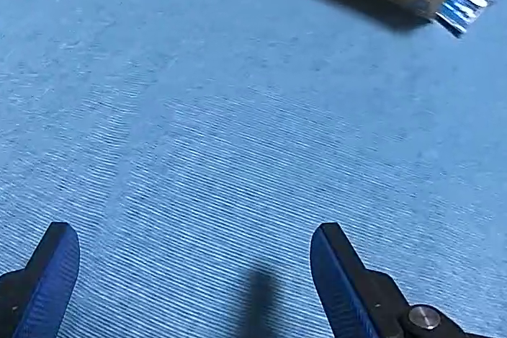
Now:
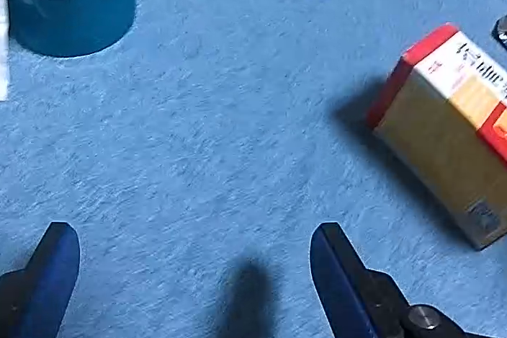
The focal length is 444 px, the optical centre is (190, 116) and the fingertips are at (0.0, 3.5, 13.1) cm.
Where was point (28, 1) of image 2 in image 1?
out of view
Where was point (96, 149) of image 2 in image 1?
out of view
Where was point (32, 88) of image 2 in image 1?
out of view
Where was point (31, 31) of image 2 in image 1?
out of view
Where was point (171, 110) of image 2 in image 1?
[9, 88]
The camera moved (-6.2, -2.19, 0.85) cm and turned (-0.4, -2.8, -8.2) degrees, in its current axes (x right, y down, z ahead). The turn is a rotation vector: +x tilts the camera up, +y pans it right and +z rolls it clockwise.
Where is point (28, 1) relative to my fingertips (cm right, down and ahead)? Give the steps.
Same point in image 1: out of view, so can't triangulate
Estimated depth ≈ 17.9 cm
Right of the camera ≈ -7.0 cm
Down from the camera ≈ -5.0 cm
Offset = (right, down, depth) − fingertips = (-7.0, -5.0, 17.9) − (0.0, 3.5, 13.1) = (-7.0, -8.5, 4.8) cm
Between the fingers? no
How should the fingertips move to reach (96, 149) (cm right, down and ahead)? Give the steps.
Same point in image 1: out of view, so can't triangulate
Estimated depth ≈ 17.1 cm
Right of the camera = (x − centre x) × depth ÷ focal length = (96 − 190) × 17.1 ÷ 444 = -3.6 cm
Down from the camera = (y − centre y) × depth ÷ focal length = (149 − 116) × 17.1 ÷ 444 = 1.3 cm
Offset = (right, down, depth) − fingertips = (-3.6, 1.3, 17.1) − (0.0, 3.5, 13.1) = (-3.6, -2.2, 4.0) cm
Between the fingers? no
